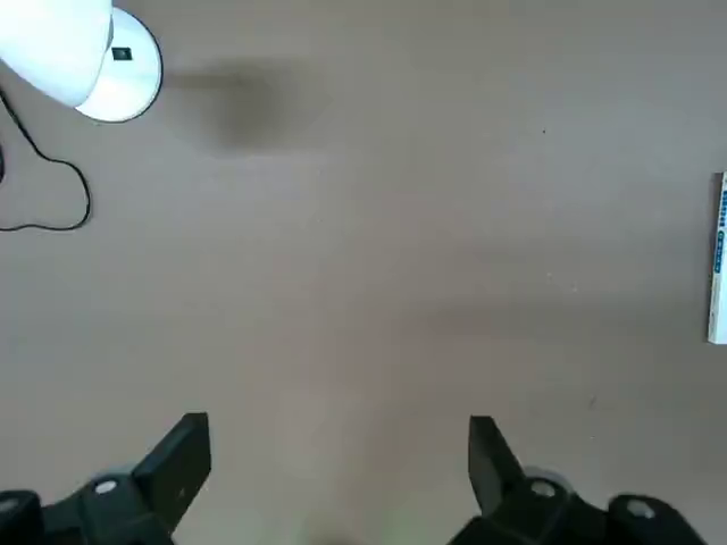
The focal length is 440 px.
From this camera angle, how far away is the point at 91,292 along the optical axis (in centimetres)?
62.6

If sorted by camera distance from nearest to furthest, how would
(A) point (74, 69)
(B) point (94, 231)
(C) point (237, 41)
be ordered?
1. (A) point (74, 69)
2. (C) point (237, 41)
3. (B) point (94, 231)

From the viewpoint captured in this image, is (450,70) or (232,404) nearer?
(450,70)

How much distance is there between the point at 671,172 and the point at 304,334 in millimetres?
550

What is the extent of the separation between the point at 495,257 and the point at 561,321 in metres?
0.136

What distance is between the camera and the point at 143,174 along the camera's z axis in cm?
59.6

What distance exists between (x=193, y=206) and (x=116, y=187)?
0.109 metres

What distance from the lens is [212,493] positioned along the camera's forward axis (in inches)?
26.77

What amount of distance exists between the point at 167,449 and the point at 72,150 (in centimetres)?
62.8

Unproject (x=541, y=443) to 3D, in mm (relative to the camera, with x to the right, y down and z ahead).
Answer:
(265, 249, 661)

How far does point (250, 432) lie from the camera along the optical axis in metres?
0.662

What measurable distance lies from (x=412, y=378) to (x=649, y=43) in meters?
0.544

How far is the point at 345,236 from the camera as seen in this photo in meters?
0.609

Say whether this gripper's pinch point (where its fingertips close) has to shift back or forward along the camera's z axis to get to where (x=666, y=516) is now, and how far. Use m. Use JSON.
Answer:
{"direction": "back", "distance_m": 0.069}

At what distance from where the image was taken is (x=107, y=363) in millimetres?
644

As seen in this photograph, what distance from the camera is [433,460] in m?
0.667

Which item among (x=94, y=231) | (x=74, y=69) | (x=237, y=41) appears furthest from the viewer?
(x=94, y=231)

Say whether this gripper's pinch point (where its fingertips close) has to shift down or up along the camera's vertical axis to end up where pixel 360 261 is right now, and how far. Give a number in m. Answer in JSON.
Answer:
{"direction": "up", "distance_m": 0.074}

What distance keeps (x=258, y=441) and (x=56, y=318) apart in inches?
13.54

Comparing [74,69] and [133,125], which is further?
[133,125]

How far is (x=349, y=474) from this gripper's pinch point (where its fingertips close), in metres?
0.574

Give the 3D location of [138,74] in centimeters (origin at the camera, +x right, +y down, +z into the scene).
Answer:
(-29.0, -26.1, 55.7)

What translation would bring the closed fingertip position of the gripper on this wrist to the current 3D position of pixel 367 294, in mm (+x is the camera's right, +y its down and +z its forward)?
(11, -28, 467)

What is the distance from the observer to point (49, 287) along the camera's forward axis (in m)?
0.625

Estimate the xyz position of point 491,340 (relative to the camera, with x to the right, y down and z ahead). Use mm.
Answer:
(181, 88, 633)

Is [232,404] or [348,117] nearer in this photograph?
[348,117]

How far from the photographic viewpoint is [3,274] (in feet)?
2.039
